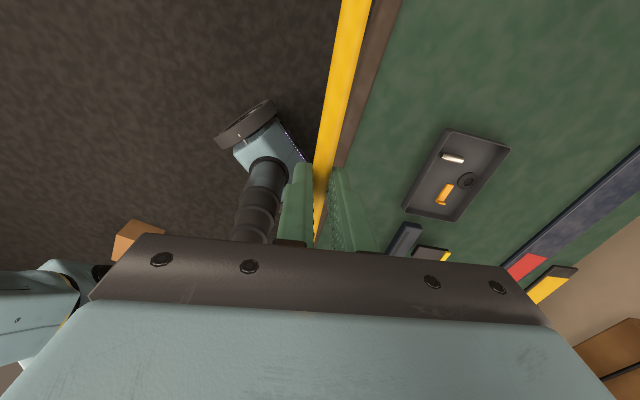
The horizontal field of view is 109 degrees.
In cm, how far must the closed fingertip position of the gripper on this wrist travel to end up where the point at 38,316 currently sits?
30.8

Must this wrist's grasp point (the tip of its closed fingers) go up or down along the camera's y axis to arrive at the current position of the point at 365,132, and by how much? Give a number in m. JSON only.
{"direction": "up", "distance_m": 0.145}

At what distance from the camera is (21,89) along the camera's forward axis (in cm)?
121.5

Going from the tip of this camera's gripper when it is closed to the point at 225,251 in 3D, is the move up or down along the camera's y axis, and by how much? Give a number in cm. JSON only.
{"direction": "down", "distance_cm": 2.8}

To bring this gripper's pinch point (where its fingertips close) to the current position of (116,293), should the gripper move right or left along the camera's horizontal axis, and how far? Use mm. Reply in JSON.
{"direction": "left", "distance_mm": 42}

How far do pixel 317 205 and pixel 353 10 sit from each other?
103mm

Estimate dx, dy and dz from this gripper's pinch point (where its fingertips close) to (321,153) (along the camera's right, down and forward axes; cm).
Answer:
(0.1, -1.2, -2.0)

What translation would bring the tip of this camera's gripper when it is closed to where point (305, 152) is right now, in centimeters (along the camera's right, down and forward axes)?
(-9.2, -29.0, 131.5)

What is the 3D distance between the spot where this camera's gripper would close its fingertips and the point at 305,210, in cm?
5.4

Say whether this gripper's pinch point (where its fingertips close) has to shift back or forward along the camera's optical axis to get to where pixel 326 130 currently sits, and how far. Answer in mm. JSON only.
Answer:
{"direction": "back", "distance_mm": 29}

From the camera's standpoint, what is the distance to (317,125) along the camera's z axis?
1.372 meters

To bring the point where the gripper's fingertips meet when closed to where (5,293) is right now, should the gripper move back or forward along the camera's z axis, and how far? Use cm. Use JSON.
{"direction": "forward", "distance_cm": 4.0}

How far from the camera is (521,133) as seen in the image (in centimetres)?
55.5

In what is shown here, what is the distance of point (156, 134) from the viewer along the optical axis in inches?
54.02

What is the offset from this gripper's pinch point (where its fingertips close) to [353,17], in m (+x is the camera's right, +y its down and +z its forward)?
(0.014, -0.060, -0.058)

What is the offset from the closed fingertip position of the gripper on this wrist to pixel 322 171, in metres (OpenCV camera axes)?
(0.002, -0.002, -0.013)

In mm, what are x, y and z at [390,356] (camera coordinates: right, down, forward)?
(14, 31, 46)

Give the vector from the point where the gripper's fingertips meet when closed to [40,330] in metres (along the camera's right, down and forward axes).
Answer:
(-0.279, 0.145, 0.077)
